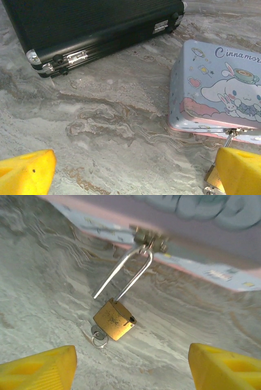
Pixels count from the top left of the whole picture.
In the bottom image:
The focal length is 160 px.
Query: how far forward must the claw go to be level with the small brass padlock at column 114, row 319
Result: 4.0 cm more.
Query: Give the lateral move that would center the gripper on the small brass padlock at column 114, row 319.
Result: 1.4 cm to the left or so.
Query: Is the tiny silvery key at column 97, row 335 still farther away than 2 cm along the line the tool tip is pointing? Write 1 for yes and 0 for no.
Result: 1
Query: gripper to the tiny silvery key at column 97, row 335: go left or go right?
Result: left
